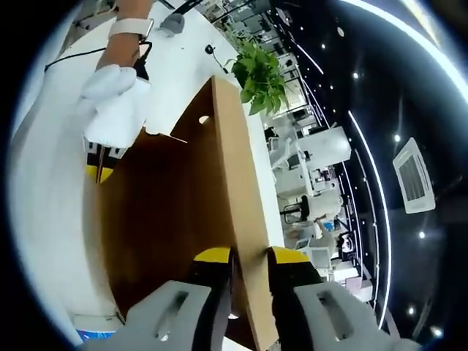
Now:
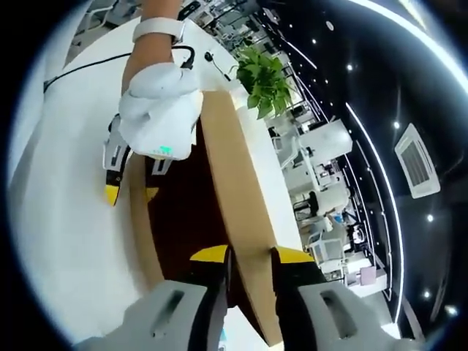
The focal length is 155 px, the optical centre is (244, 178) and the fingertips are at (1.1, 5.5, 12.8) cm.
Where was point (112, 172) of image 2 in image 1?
[91, 155]
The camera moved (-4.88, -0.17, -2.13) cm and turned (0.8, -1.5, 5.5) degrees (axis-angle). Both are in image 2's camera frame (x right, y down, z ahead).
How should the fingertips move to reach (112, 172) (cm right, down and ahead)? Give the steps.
Match in image 1: (91, 155)
Lens distortion: too large to triangulate
Depth ≈ 14.2 cm
Right of the camera ≈ -16.6 cm
Down from the camera ≈ -0.7 cm
Offset = (right, down, depth) - fingertips = (-16.6, -0.7, 14.2) - (1.1, 5.5, 12.8) = (-17.7, -6.2, 1.4) cm
Would the fingertips close on that exact spot? no
